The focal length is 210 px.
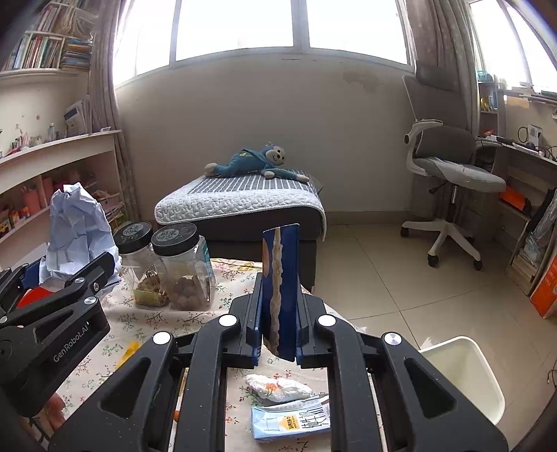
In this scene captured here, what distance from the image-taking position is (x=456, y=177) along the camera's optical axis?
2.136ft

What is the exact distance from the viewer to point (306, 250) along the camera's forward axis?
0.682 m

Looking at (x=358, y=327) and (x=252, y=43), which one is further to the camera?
(x=252, y=43)

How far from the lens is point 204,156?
1146mm

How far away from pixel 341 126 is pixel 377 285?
0.857 m

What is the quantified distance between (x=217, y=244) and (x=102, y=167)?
3.551ft

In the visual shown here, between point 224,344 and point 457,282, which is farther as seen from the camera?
point 457,282

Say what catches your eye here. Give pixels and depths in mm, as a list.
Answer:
- flat blue snack wrapper (281,274): 83 mm

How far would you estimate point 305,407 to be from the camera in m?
0.197

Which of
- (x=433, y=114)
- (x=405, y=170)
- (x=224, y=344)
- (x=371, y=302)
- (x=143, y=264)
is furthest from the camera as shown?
(x=405, y=170)

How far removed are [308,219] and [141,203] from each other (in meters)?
1.209

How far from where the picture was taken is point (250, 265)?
19.99 inches

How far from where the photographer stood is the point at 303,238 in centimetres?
65.7

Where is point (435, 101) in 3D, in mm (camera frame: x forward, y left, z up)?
(843, -919, 739)

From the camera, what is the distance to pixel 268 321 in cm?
8.5

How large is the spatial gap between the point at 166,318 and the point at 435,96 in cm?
156.8

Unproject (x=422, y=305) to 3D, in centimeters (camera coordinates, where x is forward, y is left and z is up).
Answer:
(65.2, -55.3, -30.3)

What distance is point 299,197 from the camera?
0.625 metres
